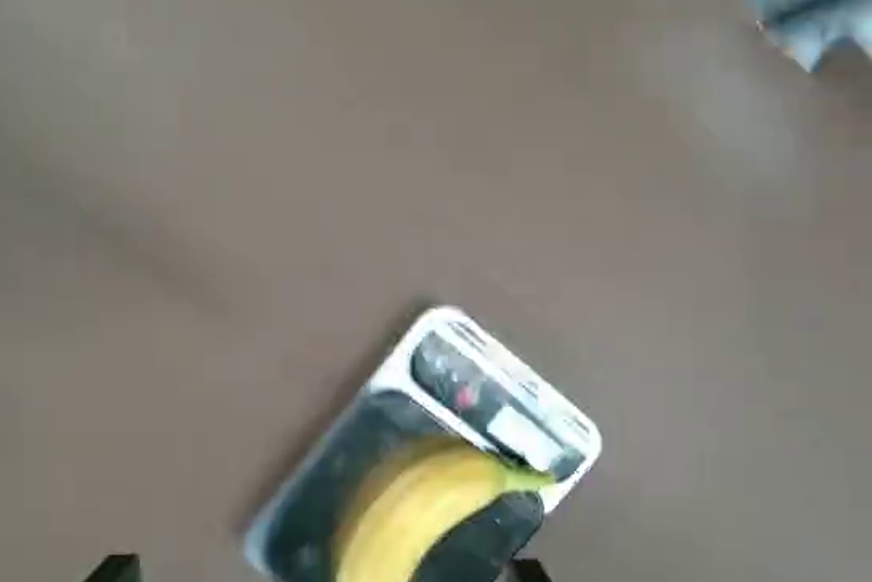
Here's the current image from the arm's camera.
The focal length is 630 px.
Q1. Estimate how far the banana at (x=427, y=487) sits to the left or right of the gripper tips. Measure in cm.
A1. 4.2 centimetres right

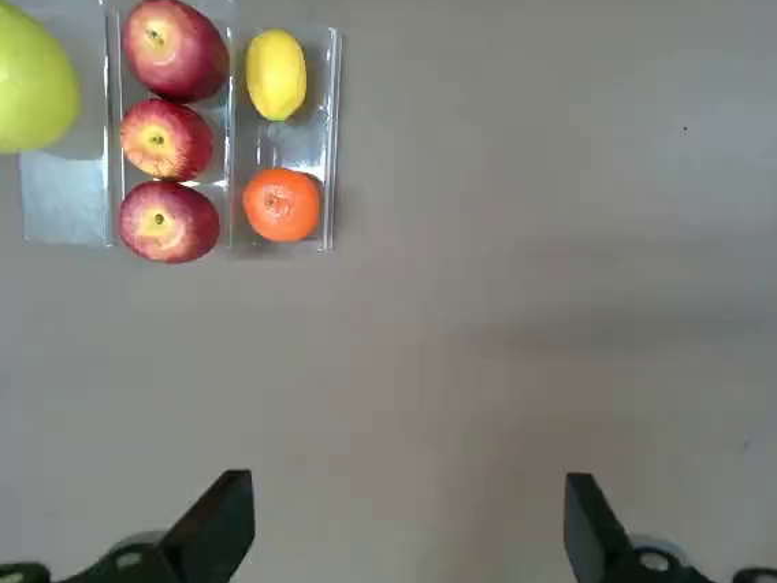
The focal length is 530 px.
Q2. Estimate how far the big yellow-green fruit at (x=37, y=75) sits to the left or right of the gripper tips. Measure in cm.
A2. 29.3 centimetres left

